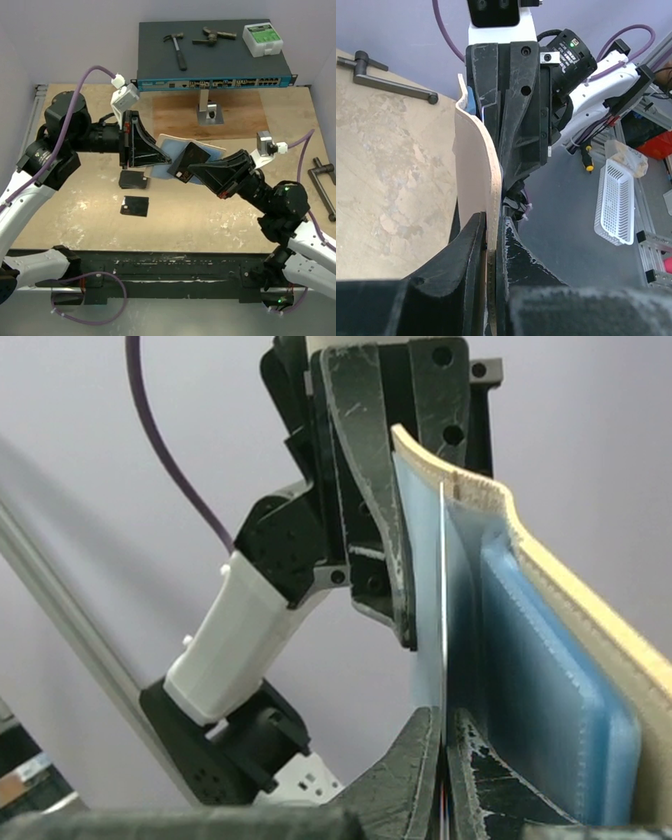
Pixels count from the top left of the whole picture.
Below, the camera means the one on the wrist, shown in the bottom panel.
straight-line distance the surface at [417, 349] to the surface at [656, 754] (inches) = 7.7
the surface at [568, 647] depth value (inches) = 3.6
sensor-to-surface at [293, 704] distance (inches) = 31.7
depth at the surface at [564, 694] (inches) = 3.4
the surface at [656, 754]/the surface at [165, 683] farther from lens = surface at [165, 683]
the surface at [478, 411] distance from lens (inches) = 10.2
